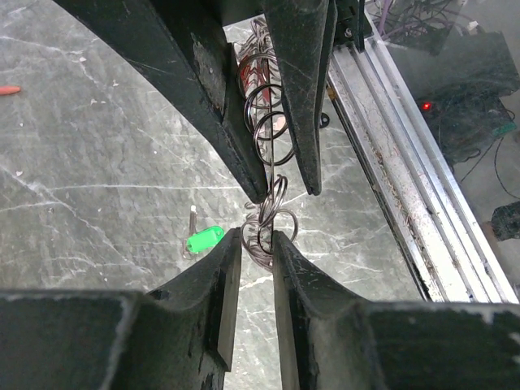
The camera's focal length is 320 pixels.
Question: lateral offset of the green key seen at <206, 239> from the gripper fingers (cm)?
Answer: It's 2.2 centimeters to the left.

